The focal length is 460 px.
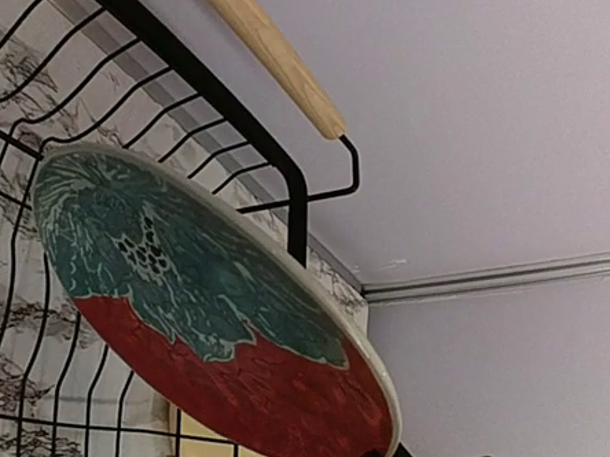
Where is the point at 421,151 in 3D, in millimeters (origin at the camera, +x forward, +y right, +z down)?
(524, 134, -90)

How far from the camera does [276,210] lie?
60.3cm

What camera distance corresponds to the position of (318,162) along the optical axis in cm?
55.6

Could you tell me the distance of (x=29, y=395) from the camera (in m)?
0.26

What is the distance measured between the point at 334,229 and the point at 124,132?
38.4 cm

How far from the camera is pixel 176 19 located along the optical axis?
14.83 inches

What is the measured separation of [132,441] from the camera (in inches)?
13.10

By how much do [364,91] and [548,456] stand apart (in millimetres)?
630

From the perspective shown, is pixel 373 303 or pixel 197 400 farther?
pixel 373 303

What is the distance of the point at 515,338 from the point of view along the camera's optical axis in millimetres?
739

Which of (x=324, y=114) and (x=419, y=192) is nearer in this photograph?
(x=324, y=114)

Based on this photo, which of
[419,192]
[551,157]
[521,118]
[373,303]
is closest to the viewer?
[521,118]

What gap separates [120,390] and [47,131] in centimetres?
20.9

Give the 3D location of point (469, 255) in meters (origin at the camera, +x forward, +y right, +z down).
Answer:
(0.750, 0.277, 0.046)

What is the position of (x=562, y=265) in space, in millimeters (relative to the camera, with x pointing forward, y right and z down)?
(731, 454, 63)

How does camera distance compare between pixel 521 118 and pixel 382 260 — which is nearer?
pixel 521 118

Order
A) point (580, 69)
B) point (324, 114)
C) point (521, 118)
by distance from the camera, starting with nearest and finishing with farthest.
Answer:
1. point (324, 114)
2. point (580, 69)
3. point (521, 118)

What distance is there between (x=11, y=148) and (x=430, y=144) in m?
0.42

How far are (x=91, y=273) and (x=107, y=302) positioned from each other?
0.02 metres

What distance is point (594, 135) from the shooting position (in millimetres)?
460

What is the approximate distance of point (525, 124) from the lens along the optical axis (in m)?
0.46

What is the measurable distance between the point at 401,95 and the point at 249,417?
347 mm

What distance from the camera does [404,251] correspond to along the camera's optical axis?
0.75 meters
